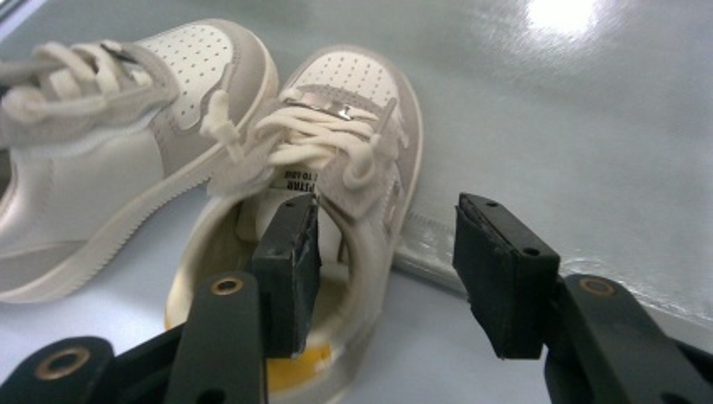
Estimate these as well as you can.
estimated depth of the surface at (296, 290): 7.2 centimeters.
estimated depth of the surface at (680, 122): 19.2 centimeters.
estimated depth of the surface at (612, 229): 17.0 centimeters.
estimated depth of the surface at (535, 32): 22.3 centimeters.
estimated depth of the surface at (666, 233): 16.9 centimeters.
